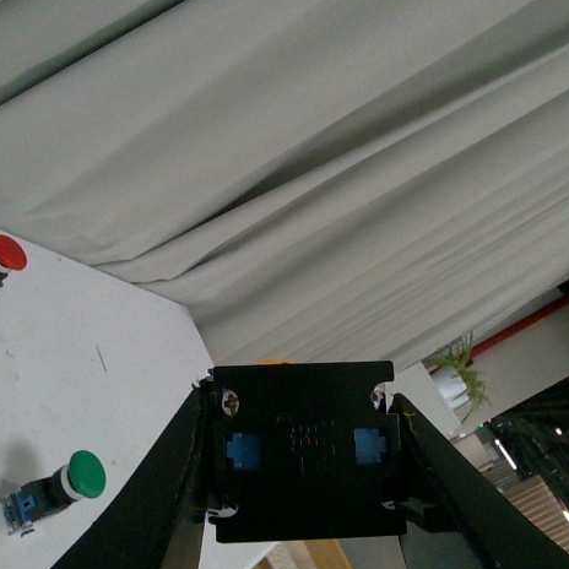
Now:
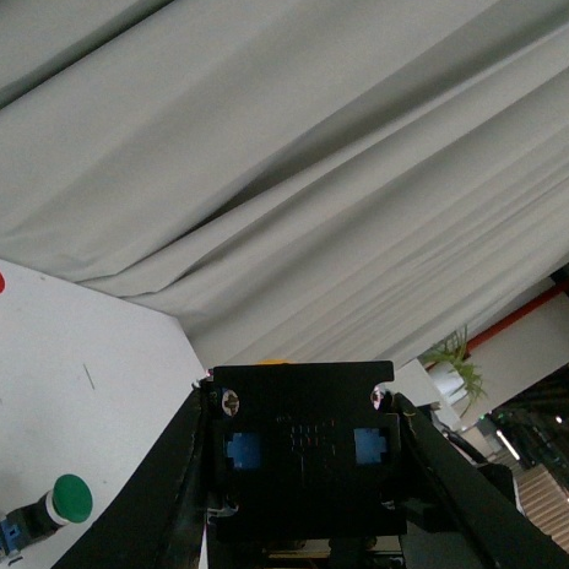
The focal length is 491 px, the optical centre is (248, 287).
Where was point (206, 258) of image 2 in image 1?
[220, 248]
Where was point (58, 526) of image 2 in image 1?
[71, 500]
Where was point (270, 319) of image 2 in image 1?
[279, 313]
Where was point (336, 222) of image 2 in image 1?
[351, 220]
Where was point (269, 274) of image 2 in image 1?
[281, 268]
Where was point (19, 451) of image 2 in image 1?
[33, 427]
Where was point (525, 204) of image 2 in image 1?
[539, 211]
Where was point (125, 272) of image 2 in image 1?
[140, 258]
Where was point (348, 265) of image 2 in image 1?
[360, 263]
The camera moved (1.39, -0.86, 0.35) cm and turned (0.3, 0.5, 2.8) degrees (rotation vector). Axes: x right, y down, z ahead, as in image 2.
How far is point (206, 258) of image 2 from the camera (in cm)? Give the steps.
In image 1: (220, 248)
Lens distortion: small
Corrected for the turn = (220, 248) rotated by (-0.3, -0.5, -2.8) degrees = (214, 252)
Shift in x = 214 − 206 = 8 px, too small to triangulate
Depth ≈ 83.9 cm
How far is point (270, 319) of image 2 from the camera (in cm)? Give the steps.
In image 1: (279, 313)
Lens distortion: small
Corrected for the turn = (279, 313) rotated by (-0.3, -0.5, -2.8) degrees = (276, 314)
Shift in x = 276 − 270 = 6 px, too small to triangulate
Depth ≈ 101.1 cm
